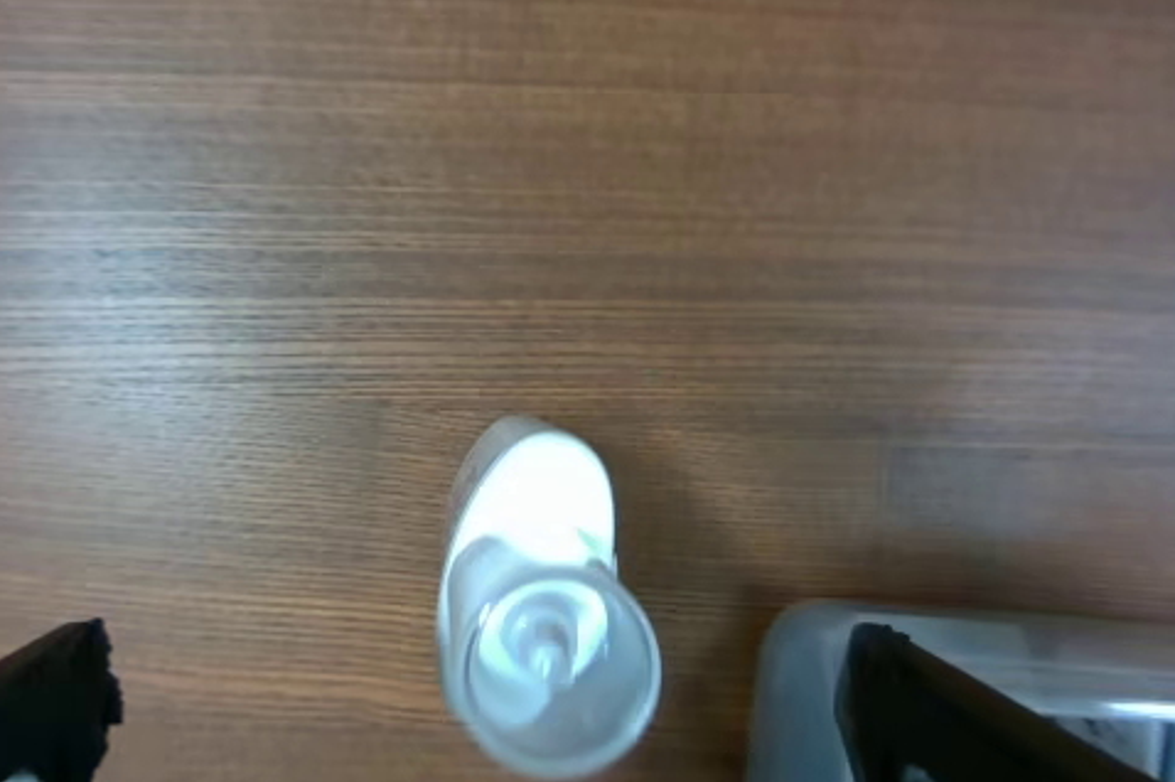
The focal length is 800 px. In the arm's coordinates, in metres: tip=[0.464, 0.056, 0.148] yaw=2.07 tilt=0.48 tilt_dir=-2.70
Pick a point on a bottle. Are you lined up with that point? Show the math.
Bottle: at (542, 623)
Spot straight below the gripper: (471, 612)
Error right in the image ≈ 0.011 m
Error up in the image ≈ -0.001 m
Image right, in the arm's axes = (cos(yaw), sin(yaw)) = (cos(2.07), sin(2.07)) = (-0.479, 0.878)
Image up, in the arm's axes = (-sin(yaw), cos(yaw)) = (-0.878, -0.479)
Move = error right · image right + error up · image up = 0.011 · (-0.479, 0.878) + (-0.001) · (-0.878, -0.479) = (-0.004, 0.010) m
Target = tip + move = (0.464, 0.056) + (-0.004, 0.010) = (0.460, 0.066) m
Length of the move = √((-0.004)² + 0.010²) = 0.011 m
Lined up (within 0.02 m)? 0.011 < 0.02, so yes
